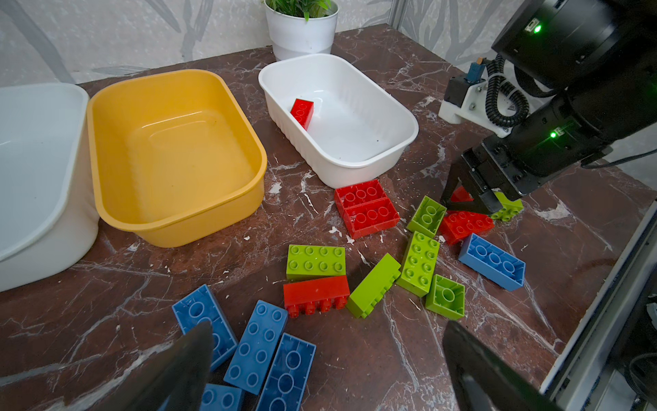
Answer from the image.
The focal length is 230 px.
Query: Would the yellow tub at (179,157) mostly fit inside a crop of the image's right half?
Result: no
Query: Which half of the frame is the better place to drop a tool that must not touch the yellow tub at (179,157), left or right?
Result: right
